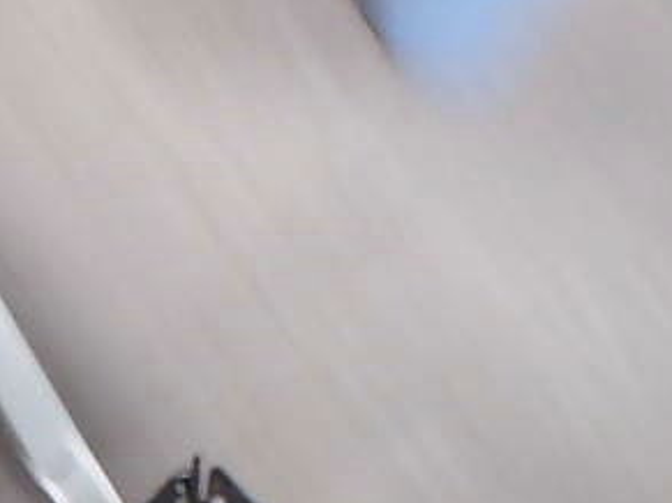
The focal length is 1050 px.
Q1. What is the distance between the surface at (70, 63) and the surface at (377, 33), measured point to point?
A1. Approx. 12.9 cm.

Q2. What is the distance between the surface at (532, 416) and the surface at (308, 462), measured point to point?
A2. Approx. 8.3 cm.

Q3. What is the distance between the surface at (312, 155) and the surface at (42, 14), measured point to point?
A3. Approx. 12.8 cm.

